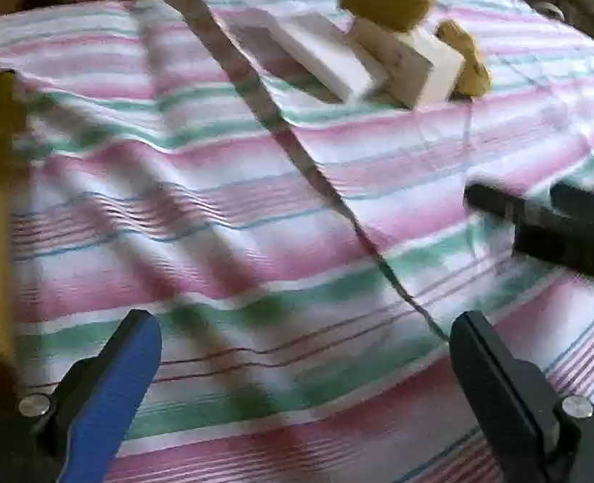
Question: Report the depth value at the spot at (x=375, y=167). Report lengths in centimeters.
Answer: Around 28.9 centimeters

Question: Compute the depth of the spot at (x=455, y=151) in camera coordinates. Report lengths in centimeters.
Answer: Around 32.2 centimeters

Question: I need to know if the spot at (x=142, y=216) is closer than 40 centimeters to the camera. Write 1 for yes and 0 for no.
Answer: 1

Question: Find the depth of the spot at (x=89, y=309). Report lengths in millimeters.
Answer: Around 190 millimeters

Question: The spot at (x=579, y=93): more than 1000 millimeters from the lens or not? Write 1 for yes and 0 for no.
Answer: 0

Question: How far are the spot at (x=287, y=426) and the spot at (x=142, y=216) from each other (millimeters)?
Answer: Around 130 millimeters

